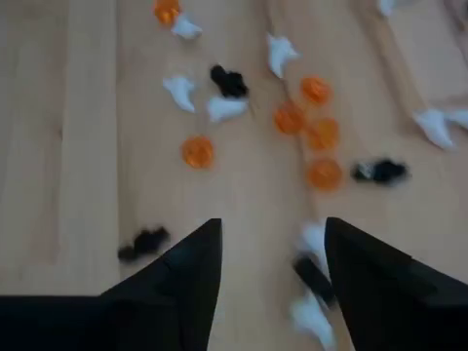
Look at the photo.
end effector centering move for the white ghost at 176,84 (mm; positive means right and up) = (-63, 36)
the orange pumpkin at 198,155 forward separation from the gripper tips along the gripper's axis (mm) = 126
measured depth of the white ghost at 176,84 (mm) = 250
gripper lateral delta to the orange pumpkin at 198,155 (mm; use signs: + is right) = -43
